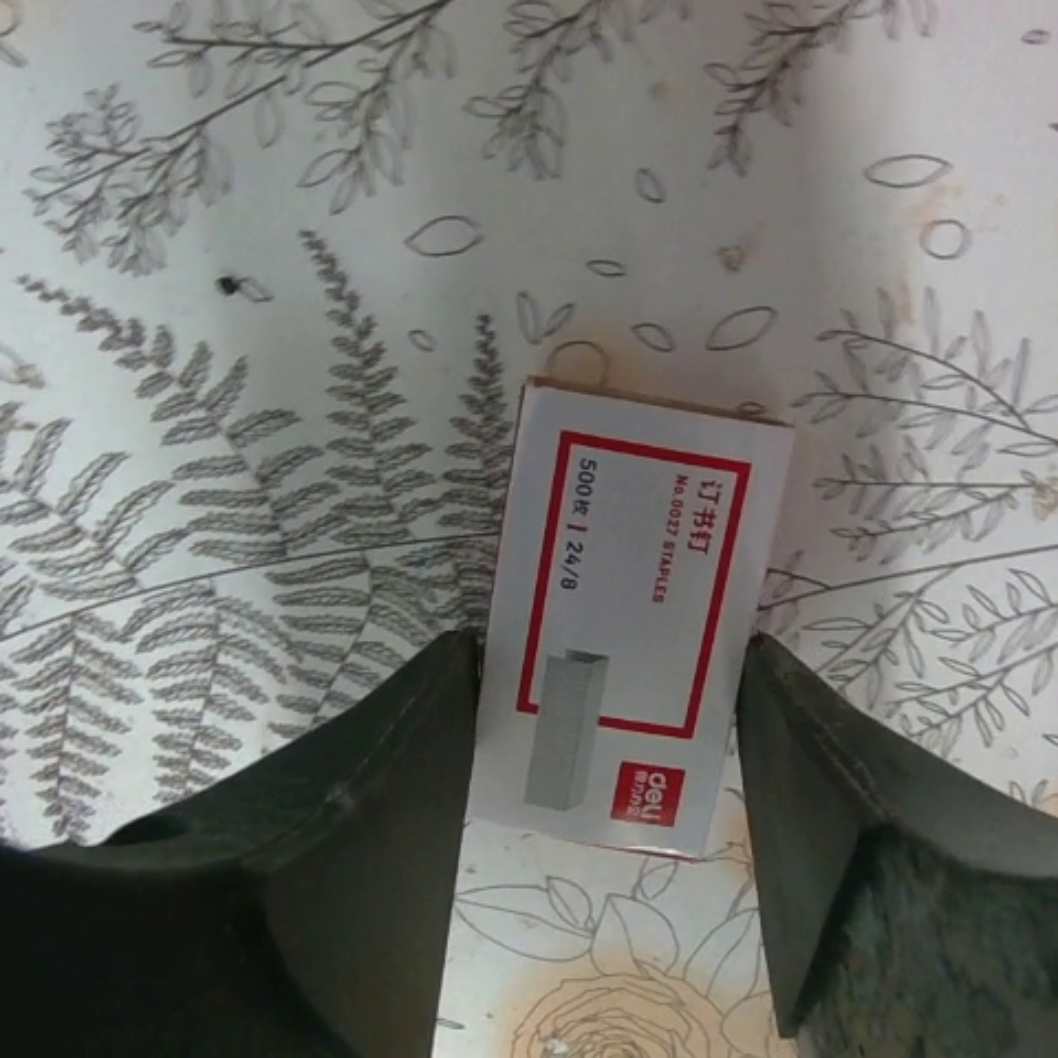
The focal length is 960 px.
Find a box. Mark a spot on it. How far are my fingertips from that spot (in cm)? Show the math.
Where the fingertips would meet: at (605, 657), depth ≈ 14.9 cm
Box: at (644, 501), depth ≈ 13.6 cm
Ahead = object depth - fingertip depth = 13.6 - 14.9 = -1.3 cm
Right of the fingertips ≈ 0.6 cm
Down from the fingertips ≈ -2.4 cm
Total distance = √(ahead² + right² + down²) = √((-1.3)² + 0.6² + (-2.4)²) = 2.8 cm
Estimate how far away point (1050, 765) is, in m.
0.157
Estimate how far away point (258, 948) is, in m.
0.059
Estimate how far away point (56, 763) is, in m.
0.159
